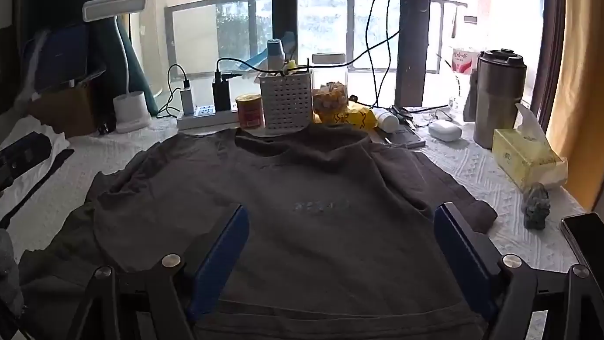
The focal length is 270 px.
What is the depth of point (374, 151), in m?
0.402
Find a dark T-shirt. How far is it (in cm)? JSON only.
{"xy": [343, 306], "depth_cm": 18.9}
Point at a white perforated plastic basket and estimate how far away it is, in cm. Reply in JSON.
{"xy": [287, 99], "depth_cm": 48.7}
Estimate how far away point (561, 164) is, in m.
0.282
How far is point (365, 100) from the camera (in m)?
0.674
